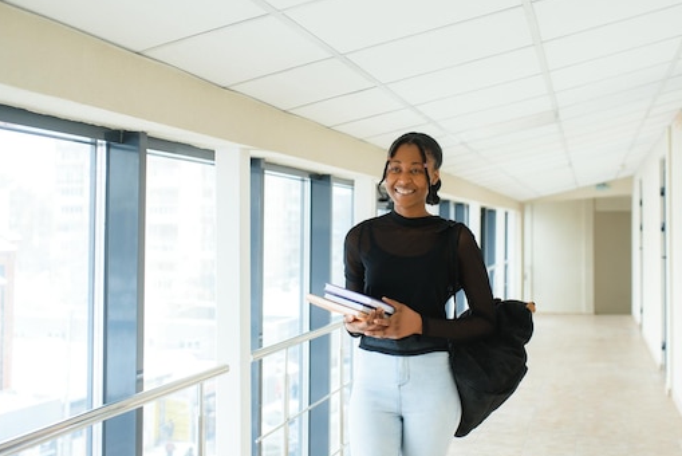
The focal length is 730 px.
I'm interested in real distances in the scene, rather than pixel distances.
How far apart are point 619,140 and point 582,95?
85.1 inches

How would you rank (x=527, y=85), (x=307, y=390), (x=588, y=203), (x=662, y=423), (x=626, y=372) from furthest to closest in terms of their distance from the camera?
(x=588, y=203), (x=626, y=372), (x=662, y=423), (x=307, y=390), (x=527, y=85)

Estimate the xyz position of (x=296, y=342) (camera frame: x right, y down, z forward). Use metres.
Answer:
(-0.14, 0.36, 2.30)

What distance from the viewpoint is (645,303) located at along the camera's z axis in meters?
7.28

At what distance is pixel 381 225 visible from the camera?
53.5 inches

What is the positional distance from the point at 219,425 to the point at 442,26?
1311 mm

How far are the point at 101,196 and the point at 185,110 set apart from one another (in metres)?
0.32

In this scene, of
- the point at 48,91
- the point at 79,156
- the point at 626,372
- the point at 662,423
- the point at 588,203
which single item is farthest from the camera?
the point at 588,203

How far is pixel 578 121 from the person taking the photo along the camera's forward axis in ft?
12.2

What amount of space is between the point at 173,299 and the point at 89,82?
0.88 metres

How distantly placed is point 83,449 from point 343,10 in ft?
4.00

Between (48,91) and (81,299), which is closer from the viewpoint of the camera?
(48,91)

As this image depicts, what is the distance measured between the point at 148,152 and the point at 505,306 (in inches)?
42.6

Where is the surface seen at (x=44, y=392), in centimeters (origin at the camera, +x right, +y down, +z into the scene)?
(-68, 38, 165)

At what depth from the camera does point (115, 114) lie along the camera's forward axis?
1.50 m

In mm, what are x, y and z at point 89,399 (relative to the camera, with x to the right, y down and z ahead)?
(-635, 431, 1819)

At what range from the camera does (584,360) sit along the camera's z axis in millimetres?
6123

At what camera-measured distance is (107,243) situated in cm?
183

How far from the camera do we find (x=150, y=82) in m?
1.60

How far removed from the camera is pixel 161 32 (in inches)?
55.8

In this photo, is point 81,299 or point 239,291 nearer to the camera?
point 81,299

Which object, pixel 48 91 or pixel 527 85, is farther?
pixel 527 85

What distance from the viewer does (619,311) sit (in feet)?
33.7
